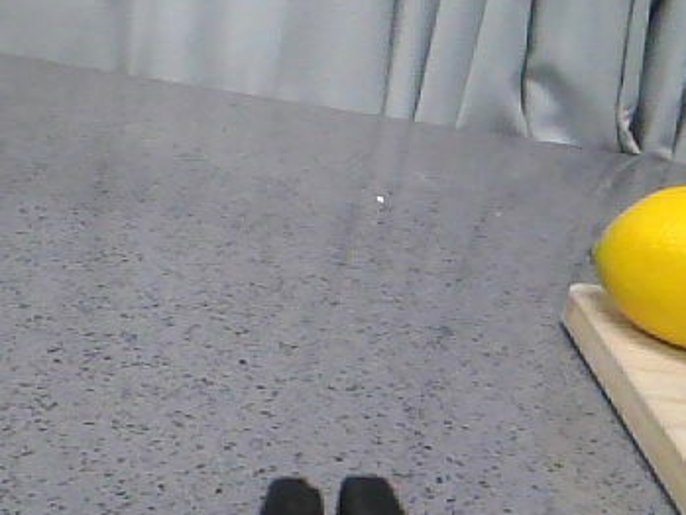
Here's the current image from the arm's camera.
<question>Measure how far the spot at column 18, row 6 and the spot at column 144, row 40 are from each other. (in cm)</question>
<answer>about 9.2 centimetres</answer>
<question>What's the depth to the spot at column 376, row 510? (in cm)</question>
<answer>about 10.2 centimetres</answer>
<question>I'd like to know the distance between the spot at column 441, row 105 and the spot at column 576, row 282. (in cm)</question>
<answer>about 29.3 centimetres</answer>
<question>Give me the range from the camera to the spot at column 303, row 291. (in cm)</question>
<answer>about 42.8 centimetres</answer>
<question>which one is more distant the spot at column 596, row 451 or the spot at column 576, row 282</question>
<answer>the spot at column 576, row 282</answer>
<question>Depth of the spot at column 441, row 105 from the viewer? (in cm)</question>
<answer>about 75.6 centimetres</answer>
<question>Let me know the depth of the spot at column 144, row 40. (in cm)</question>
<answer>about 74.0 centimetres</answer>
